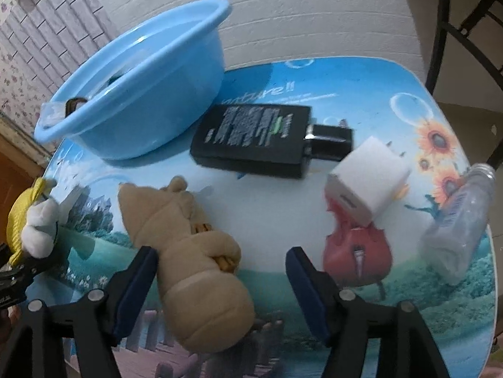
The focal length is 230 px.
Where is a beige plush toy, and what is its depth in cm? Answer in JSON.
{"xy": [208, 308], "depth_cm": 8.5}
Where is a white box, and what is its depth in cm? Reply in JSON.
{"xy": [364, 182], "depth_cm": 11.0}
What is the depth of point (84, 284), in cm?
17.0
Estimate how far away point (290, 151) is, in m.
0.141
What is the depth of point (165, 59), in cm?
12.5
